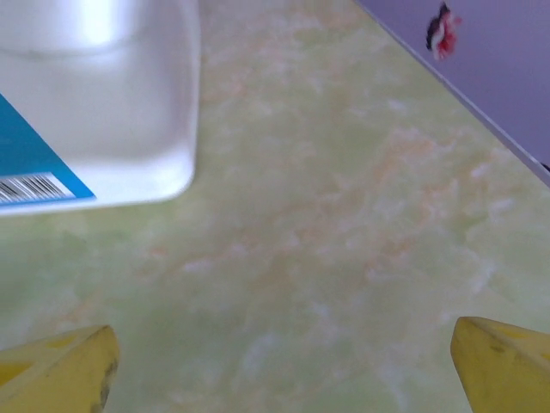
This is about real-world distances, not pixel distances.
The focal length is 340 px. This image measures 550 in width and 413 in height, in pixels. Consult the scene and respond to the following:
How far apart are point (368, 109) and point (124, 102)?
0.166m

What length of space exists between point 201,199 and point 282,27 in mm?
183

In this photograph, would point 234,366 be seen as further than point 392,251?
No

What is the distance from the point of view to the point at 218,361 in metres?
0.151

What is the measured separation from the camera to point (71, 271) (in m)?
0.175

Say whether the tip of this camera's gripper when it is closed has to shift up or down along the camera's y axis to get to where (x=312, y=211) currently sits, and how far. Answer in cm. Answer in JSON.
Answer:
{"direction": "up", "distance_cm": 3.4}

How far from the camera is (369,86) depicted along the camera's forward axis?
24.7 cm

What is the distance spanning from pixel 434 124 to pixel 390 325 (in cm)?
14.2

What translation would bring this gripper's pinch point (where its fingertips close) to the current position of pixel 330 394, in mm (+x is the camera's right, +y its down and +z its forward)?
(21, 45, 51)

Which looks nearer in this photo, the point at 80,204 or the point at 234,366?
the point at 234,366

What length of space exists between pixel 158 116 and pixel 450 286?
161 mm

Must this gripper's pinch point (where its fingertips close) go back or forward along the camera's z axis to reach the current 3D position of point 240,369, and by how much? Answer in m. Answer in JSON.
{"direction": "forward", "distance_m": 0.057}

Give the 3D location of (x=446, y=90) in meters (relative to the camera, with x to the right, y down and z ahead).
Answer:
(0.125, -0.086, 0.244)

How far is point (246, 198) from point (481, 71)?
24.1cm

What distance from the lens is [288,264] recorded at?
17.5 cm

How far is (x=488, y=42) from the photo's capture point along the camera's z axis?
0.889 feet

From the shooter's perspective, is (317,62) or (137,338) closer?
(137,338)

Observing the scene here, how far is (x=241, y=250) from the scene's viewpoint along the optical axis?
7.08 inches

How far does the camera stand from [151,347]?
0.155 meters

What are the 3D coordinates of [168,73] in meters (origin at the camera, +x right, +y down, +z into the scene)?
(-0.046, -0.056, 0.140)

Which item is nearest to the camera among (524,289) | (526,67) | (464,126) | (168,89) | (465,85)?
(168,89)

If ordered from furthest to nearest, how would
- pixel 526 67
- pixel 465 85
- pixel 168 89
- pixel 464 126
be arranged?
pixel 465 85, pixel 526 67, pixel 464 126, pixel 168 89

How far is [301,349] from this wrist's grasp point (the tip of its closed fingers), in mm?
68

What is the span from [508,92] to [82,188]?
0.315m

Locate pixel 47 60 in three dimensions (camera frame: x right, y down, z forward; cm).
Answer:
(-7.2, -4.6, 10.4)

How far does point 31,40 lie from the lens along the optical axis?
97 mm

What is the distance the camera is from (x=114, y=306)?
165 millimetres
